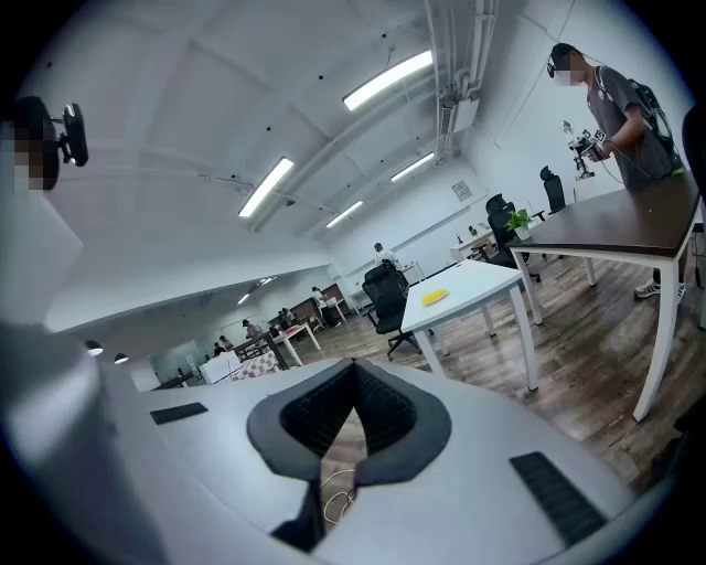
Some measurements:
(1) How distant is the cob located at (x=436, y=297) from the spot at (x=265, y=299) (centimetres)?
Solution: 619.3 cm
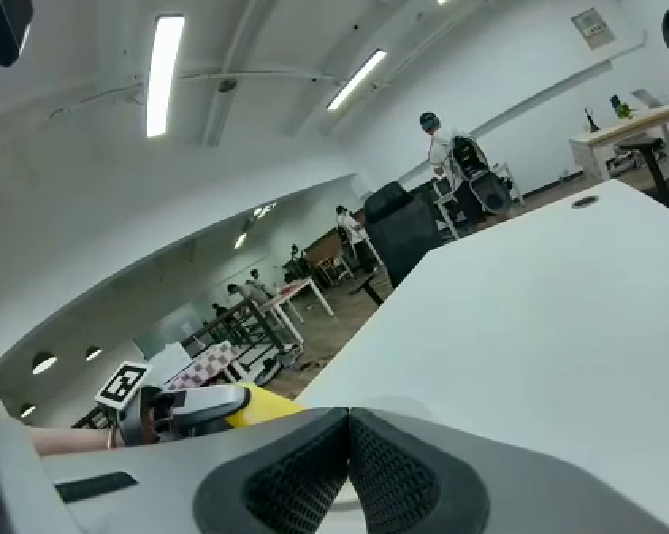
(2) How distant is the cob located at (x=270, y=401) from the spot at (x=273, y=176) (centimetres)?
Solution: 437.2 cm
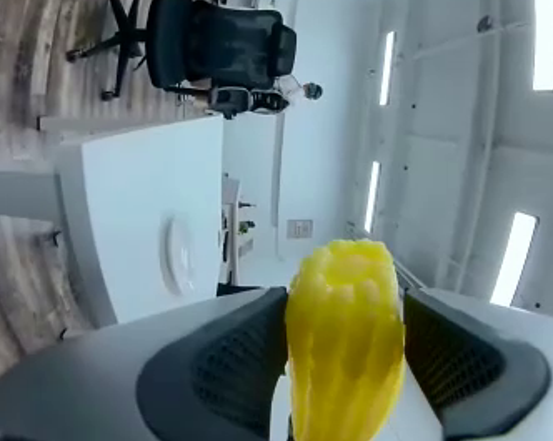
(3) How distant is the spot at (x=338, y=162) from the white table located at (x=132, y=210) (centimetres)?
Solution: 501.1 cm
